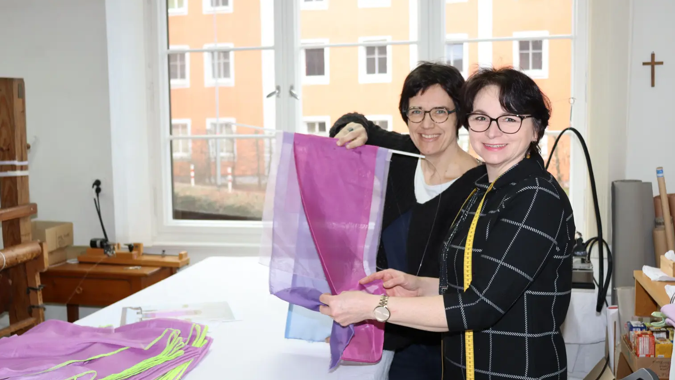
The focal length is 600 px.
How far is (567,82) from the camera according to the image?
10.7 ft

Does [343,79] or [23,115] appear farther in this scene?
[343,79]

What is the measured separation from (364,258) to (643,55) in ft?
6.53

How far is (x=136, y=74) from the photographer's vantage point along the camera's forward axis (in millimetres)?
3580

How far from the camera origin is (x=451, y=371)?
4.39 feet

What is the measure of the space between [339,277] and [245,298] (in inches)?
29.4

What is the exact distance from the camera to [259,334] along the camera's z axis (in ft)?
6.07

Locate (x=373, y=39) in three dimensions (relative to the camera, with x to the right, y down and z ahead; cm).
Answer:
(21, -86, 345)

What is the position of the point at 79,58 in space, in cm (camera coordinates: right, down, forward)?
(-149, -76, 348)

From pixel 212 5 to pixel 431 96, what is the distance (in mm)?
2269

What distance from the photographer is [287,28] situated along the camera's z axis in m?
3.49

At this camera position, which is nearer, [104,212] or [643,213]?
[643,213]

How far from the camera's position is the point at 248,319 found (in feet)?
6.58

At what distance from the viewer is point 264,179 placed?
3655mm

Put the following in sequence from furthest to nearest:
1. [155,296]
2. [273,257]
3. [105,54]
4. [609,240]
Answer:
[105,54] > [609,240] > [155,296] > [273,257]

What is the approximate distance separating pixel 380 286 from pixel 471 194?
362 mm

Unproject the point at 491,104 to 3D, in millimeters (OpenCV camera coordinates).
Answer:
(323, -177, 1263)

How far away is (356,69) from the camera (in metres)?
3.47

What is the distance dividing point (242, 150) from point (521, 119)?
2.59 metres

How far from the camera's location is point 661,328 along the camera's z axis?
7.01ft

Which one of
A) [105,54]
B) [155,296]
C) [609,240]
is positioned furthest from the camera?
[105,54]

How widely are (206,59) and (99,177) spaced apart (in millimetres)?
941

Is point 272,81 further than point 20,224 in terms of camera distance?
Yes
